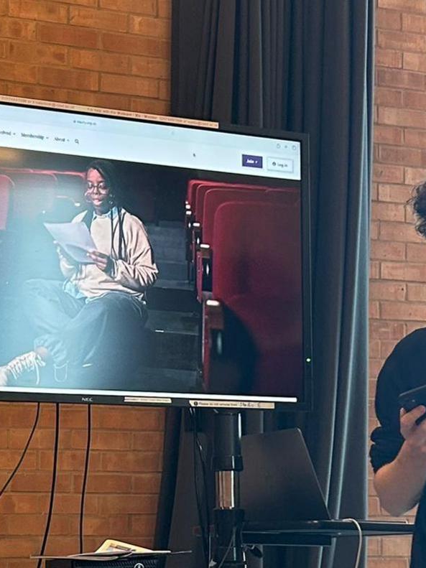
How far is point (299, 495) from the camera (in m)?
2.762
